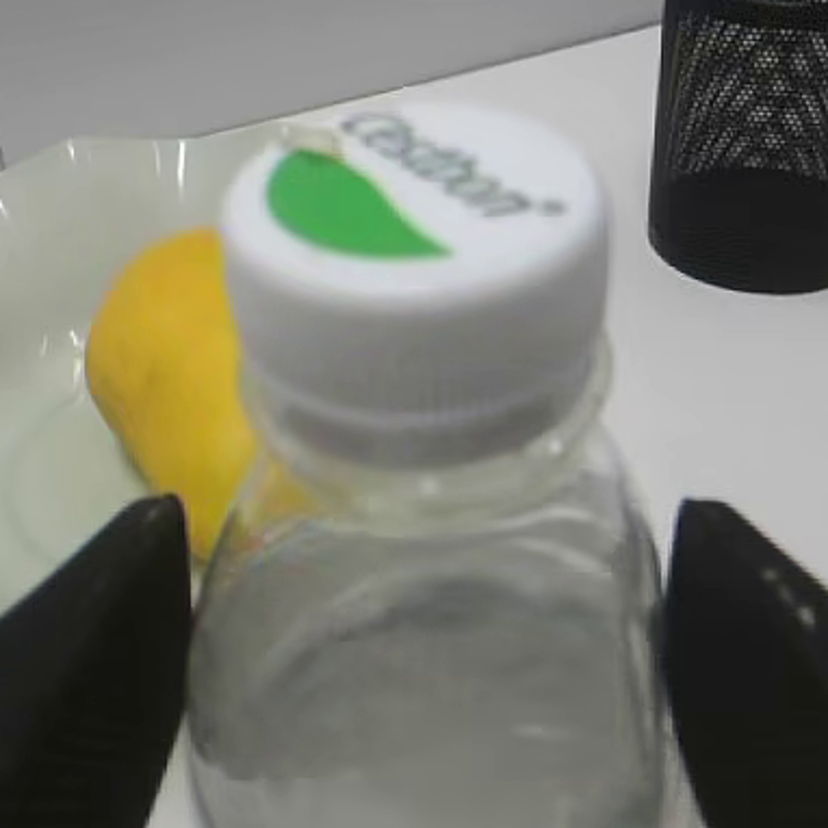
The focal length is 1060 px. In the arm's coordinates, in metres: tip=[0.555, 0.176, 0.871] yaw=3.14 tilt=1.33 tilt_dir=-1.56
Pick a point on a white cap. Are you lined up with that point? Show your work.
White cap: pixel (415, 243)
Spot straight below the gripper: (427, 605)
Offset right in the image: about 0.000 m
Offset up in the image: about -0.012 m (measured parallel to the ground, though from here the point appears above the landing spot)
Image right, in the arm's axes = (cos(yaw), sin(yaw)) = (cos(3.14), sin(3.14)) = (-1.000, 0.002)
Image up, in the arm's axes = (-sin(yaw), cos(yaw)) = (-0.002, -1.000)
Move = offset right * image right + offset up * image up = 0.000 * (-1.000, 0.002) + (-0.012) * (-0.002, -1.000) = (0.000, 0.012) m
Goal = tip + move = (0.555, 0.176) + (0.000, 0.012) = (0.555, 0.188) m
Length of the move = sqrt(0.000^2 + 0.012^2) = 0.012 m
Lined up (within 0.02 m)? 0.012 < 0.02, so yes
